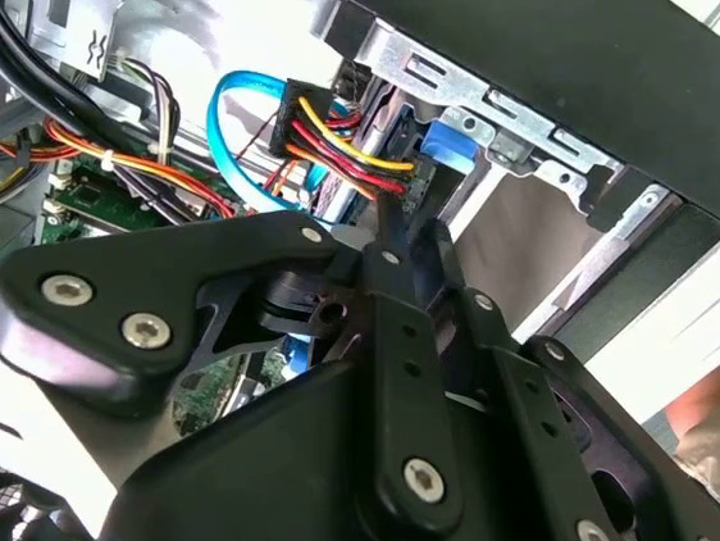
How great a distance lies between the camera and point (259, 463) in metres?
0.066

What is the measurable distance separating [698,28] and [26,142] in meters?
0.298

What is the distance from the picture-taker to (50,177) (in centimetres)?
30.2

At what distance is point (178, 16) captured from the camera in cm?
27.9

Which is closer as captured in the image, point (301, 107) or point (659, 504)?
point (659, 504)

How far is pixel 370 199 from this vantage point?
0.170 m

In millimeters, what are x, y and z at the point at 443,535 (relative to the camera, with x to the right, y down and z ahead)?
(10, 32, 61)

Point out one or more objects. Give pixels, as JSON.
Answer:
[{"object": "blue data cable", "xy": [215, 128]}]

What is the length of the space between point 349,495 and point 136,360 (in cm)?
3.3

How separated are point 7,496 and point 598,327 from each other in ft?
1.258

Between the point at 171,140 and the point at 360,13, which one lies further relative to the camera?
the point at 171,140

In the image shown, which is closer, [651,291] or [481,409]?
[481,409]

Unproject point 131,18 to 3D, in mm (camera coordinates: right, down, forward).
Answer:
(-128, -141, 281)

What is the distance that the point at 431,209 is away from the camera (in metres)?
0.171

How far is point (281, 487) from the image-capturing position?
0.210 feet

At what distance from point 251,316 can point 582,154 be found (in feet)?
0.334

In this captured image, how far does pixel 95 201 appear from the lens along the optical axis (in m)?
0.304

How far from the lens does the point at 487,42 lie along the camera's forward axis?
122 mm
